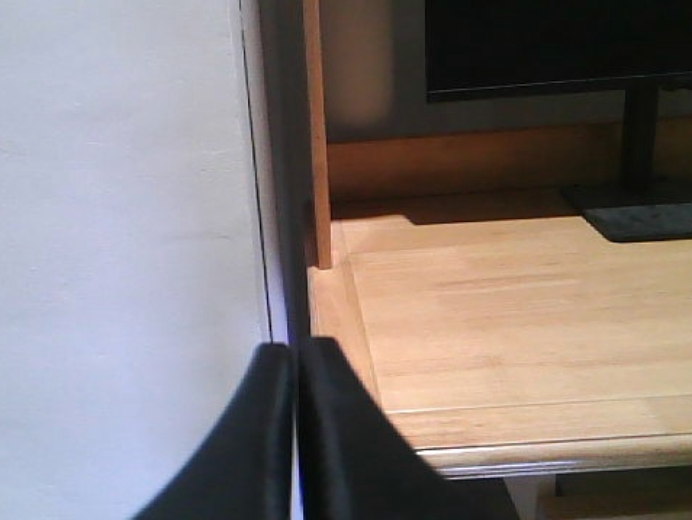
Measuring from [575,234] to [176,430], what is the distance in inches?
19.51

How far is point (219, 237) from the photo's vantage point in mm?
732

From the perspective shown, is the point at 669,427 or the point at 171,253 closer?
the point at 669,427

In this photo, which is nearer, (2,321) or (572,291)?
(572,291)

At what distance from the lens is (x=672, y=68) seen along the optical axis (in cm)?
76.8

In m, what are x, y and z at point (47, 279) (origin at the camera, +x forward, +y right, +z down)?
(0.740, -0.314, 0.021)

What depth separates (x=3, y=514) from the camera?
0.853m

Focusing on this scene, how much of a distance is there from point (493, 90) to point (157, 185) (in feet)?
1.190

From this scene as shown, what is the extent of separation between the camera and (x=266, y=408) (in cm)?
9.4

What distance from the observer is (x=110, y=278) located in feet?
2.440

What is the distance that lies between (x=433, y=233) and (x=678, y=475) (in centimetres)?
37.6

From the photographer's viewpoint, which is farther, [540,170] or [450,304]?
[540,170]

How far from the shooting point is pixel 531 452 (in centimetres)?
48.6

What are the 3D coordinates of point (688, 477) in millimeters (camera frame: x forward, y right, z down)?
(525, 233, 147)

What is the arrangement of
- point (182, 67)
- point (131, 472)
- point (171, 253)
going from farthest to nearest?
point (131, 472)
point (171, 253)
point (182, 67)

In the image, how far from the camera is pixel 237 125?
27.07 inches

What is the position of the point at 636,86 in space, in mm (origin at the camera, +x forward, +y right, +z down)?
(774, 304, -183)

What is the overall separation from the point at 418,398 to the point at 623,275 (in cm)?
28.4

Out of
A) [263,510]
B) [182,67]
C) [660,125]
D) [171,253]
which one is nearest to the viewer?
[263,510]

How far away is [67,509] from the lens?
0.855m

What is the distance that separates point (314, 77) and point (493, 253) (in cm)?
26.4

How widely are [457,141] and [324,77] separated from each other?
0.192 metres

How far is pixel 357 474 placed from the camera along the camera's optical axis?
0.080 metres
